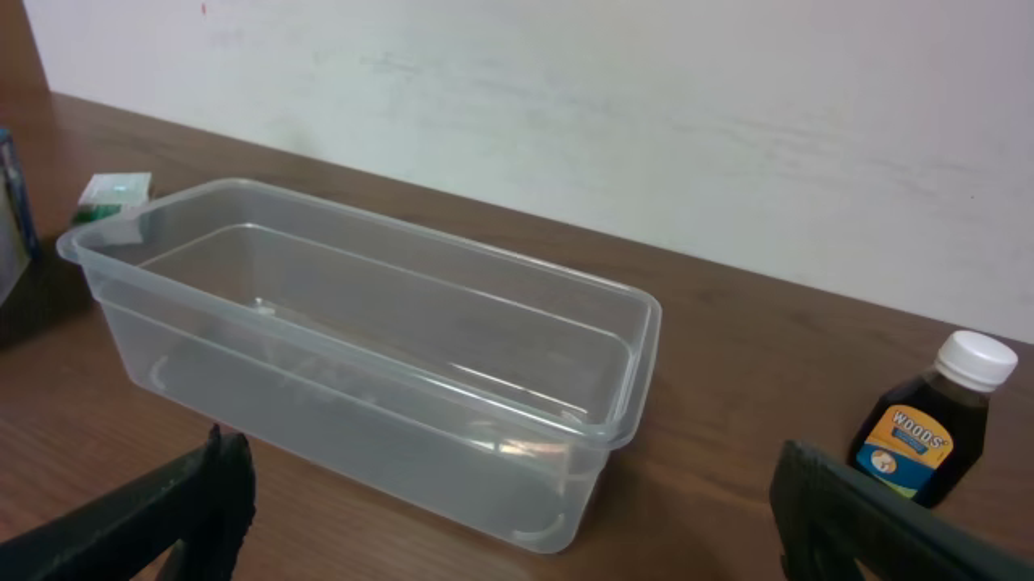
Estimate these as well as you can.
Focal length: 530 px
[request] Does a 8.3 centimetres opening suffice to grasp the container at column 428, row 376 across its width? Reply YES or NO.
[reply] NO
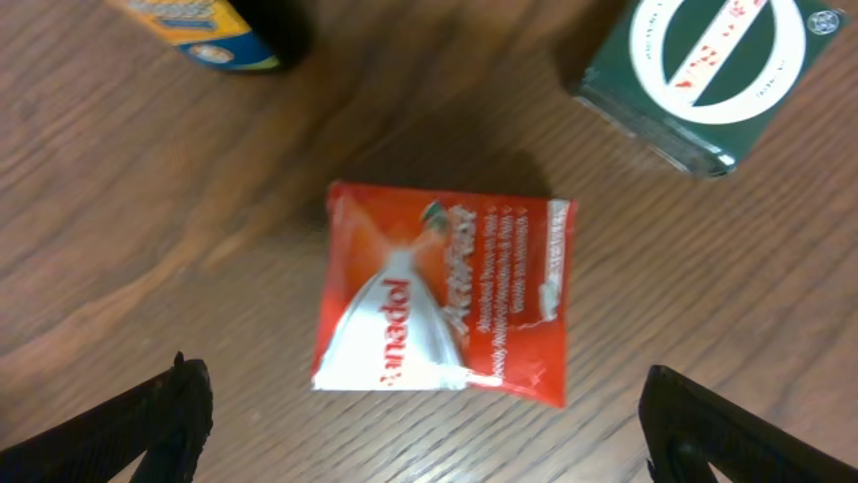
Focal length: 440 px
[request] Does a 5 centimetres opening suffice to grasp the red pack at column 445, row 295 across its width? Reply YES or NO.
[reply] NO
